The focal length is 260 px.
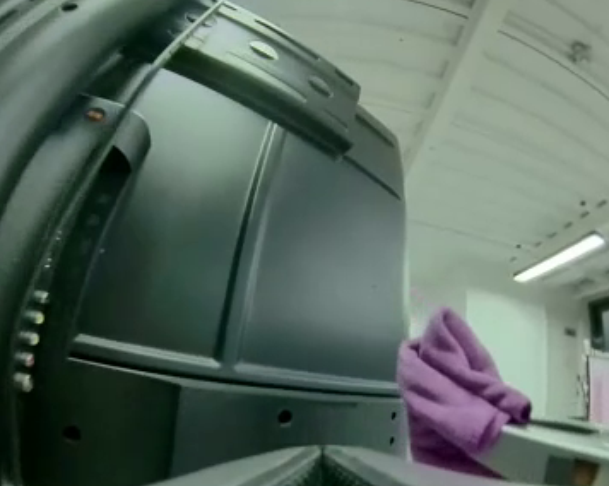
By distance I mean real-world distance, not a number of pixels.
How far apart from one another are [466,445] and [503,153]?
2.451m

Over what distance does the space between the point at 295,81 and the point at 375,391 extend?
335mm

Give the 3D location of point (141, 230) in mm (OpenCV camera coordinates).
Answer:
(-135, -17, 201)

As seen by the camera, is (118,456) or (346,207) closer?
(118,456)

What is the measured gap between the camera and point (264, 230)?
26.8 cm

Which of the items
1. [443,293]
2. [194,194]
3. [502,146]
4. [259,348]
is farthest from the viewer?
[443,293]

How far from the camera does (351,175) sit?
0.397 meters

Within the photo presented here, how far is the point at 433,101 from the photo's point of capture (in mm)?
1619

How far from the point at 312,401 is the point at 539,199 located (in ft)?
9.854

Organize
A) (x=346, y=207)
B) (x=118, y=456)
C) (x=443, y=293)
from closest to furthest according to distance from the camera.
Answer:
(x=118, y=456), (x=346, y=207), (x=443, y=293)

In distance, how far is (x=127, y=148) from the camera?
0.200m

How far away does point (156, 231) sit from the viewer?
20.8cm

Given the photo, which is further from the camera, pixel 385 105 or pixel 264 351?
pixel 385 105

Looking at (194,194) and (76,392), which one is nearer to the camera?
(76,392)

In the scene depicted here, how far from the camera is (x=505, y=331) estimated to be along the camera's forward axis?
280.6cm

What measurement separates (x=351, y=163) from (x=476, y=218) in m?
2.825

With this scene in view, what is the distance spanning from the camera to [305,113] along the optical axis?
242 mm

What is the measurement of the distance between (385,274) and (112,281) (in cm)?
31.9

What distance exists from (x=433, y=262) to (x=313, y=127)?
3.858 m

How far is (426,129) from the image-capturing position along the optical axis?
1709mm

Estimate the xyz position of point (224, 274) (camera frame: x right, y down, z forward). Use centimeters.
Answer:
(-7.1, 2.6, 22.5)

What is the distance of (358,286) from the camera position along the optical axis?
313mm

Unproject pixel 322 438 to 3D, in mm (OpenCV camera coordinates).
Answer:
(15, 171, 183)
